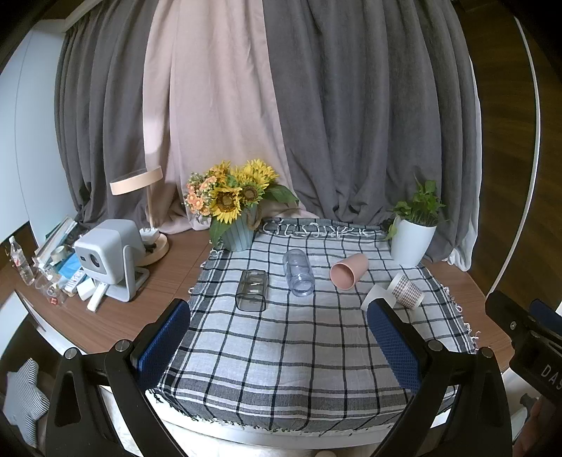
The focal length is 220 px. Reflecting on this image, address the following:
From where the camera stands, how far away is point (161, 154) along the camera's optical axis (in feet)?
2.148

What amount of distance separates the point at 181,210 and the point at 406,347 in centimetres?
87.8

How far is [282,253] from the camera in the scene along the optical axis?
666 mm

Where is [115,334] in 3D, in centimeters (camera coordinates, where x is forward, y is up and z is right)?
(36.2, -22.5, -38.3)

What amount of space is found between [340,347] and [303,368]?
8.7cm

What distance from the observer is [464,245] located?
55.4cm

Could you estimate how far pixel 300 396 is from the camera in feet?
0.947

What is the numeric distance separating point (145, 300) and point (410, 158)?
2.876ft

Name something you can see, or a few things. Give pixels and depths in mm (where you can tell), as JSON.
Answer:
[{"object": "lamp", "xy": [140, 182], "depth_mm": 485}, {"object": "clear bluish cup", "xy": [298, 272]}, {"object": "white plant pot", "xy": [412, 244], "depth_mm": 542}, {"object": "sunflower pot", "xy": [237, 235], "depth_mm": 638}, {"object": "wooden table", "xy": [115, 319], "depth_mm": 398}, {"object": "dark clear square cup", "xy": [251, 289]}]

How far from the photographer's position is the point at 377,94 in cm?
46.7

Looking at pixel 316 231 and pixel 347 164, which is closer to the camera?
pixel 347 164

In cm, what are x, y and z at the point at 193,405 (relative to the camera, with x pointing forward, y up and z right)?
(26.9, -28.9, -14.7)

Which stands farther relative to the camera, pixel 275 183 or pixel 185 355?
pixel 275 183

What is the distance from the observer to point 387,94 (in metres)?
0.461

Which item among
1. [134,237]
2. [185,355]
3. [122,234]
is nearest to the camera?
[185,355]

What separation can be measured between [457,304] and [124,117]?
4.128 feet

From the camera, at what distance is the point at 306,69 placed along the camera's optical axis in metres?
0.463

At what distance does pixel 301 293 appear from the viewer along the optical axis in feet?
1.640
